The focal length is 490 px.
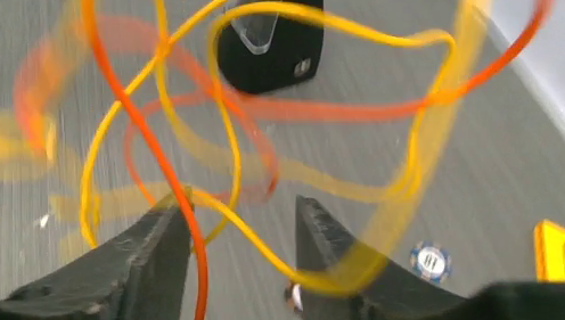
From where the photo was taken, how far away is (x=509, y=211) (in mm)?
541

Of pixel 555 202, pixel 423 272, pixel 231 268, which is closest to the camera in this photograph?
pixel 231 268

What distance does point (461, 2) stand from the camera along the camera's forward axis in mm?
760

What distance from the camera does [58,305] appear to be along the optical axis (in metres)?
0.06

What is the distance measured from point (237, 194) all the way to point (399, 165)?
7.28 inches

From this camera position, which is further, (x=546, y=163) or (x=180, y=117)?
(x=546, y=163)

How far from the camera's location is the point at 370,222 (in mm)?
498

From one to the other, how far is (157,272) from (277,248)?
369 millimetres

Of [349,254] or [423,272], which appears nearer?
[349,254]

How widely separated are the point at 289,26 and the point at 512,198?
0.30 m

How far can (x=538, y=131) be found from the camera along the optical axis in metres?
0.62

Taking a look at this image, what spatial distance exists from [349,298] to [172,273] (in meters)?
0.05

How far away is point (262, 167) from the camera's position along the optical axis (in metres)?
0.51

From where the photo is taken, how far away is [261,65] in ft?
1.74

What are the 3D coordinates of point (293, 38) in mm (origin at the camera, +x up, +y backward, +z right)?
(130, -526, 11)

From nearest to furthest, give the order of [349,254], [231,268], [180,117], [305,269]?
[349,254] → [305,269] → [231,268] → [180,117]

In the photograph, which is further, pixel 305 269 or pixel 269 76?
pixel 269 76

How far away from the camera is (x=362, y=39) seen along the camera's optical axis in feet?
2.17

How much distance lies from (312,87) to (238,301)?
0.28 meters

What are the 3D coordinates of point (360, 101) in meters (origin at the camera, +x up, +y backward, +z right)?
(0.070, -0.593, 0.092)

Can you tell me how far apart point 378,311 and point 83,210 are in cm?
41.2

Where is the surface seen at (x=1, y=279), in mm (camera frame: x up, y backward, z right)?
(-99, -392, -232)

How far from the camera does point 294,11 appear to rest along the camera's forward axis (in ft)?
1.63
